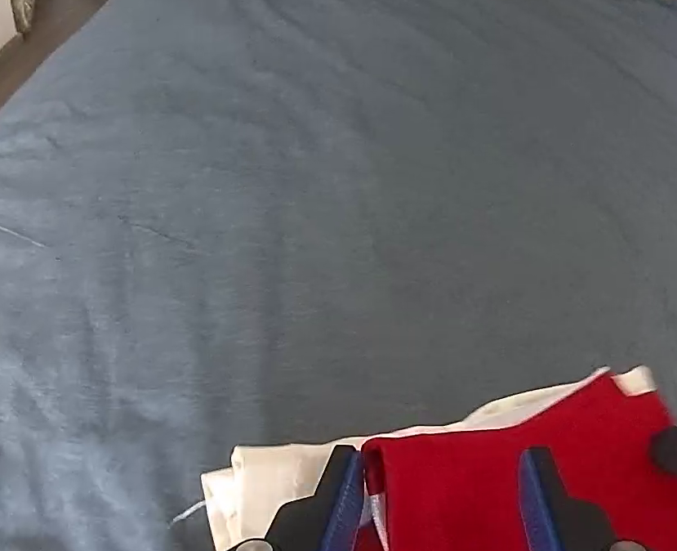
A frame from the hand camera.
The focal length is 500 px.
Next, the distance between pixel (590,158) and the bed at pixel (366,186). 289 mm
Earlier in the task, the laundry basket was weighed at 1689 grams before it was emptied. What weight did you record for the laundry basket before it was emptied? 1689 grams
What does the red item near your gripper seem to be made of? Fabric
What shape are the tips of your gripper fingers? Narrow and elongated
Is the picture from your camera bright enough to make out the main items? Yes, the scene is lit well enough to see the main items clearly.
